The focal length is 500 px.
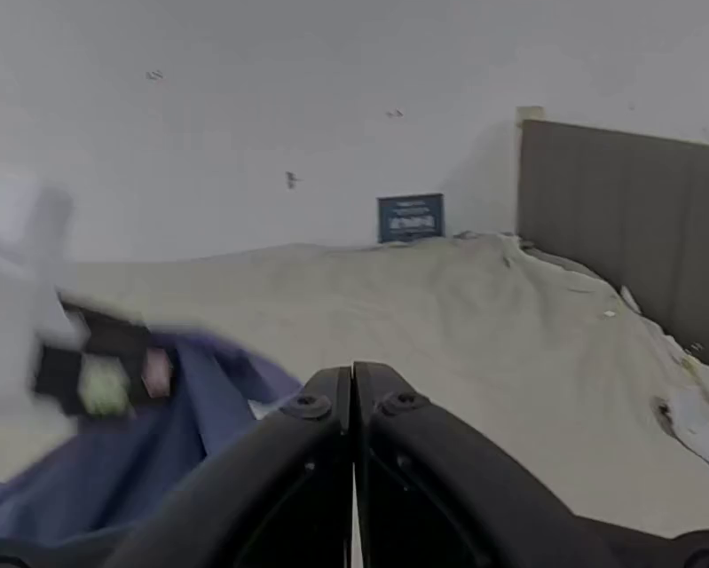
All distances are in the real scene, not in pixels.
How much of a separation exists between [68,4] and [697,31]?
1.860 metres

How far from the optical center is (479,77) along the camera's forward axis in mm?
1195

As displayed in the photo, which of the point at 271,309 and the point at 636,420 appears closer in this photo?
the point at 636,420

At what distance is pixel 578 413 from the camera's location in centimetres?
56.3

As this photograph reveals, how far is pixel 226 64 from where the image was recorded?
111.6 centimetres

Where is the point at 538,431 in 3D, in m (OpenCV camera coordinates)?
(0.205, 0.177, 0.549)

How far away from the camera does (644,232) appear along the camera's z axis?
0.703 m

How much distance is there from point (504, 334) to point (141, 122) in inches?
38.31

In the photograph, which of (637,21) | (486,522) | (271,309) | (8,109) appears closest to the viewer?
(486,522)

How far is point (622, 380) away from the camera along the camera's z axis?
1.956 ft

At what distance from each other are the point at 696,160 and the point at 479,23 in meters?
0.781

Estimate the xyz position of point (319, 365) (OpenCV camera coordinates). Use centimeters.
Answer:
(-4.9, 11.8, 72.5)

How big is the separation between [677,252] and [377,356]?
1.495ft

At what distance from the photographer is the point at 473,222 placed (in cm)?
133.1

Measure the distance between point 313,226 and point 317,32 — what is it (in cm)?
49.1

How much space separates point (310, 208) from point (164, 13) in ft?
2.020

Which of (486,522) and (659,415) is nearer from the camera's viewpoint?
(486,522)

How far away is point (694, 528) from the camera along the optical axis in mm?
378

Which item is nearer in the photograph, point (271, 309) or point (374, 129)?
point (271, 309)

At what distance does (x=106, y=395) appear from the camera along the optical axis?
0.205 meters

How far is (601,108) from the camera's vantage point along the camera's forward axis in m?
1.261

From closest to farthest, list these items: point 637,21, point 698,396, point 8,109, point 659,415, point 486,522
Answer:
point 486,522
point 698,396
point 659,415
point 8,109
point 637,21

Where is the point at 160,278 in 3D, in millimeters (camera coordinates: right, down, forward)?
(-430, 1, 1080)
